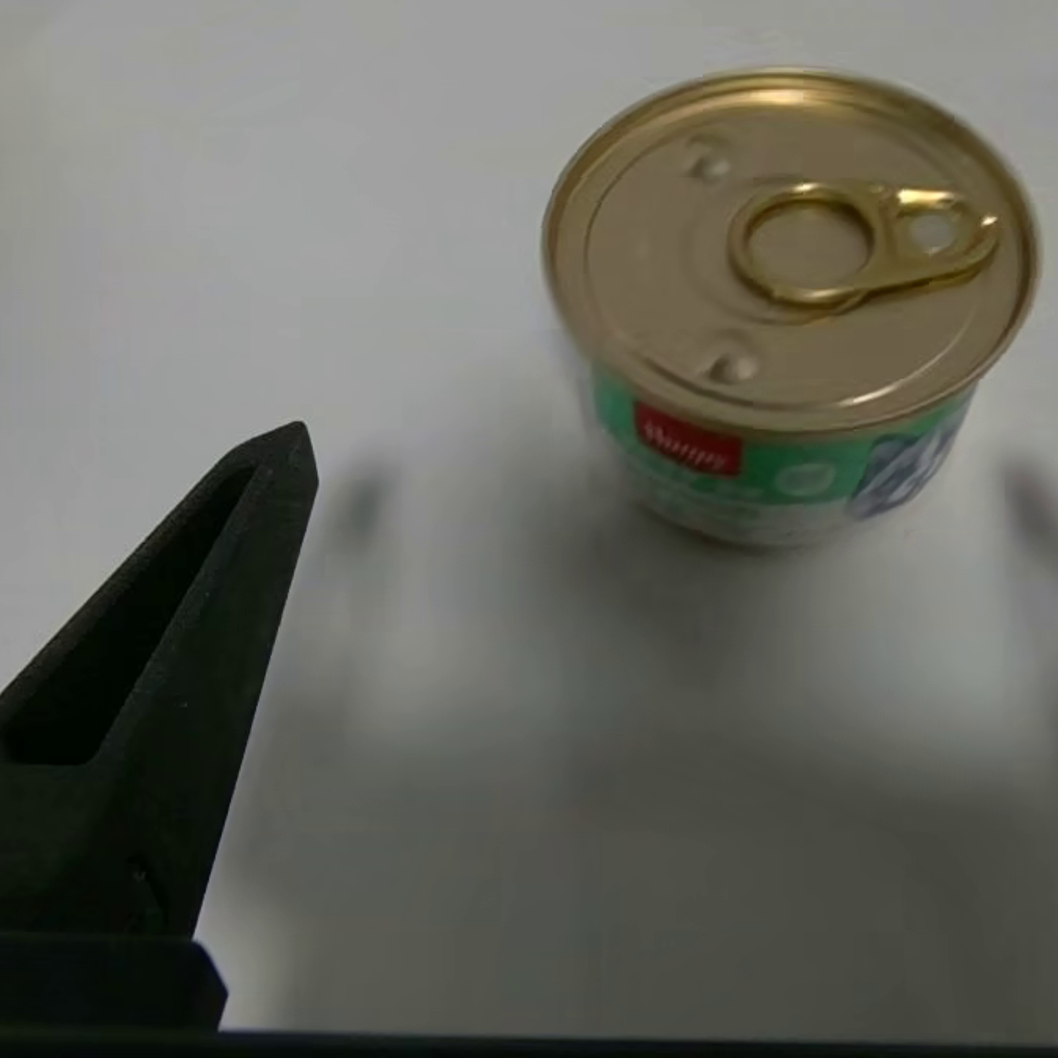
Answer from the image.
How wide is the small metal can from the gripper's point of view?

64 mm

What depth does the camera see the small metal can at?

138 mm

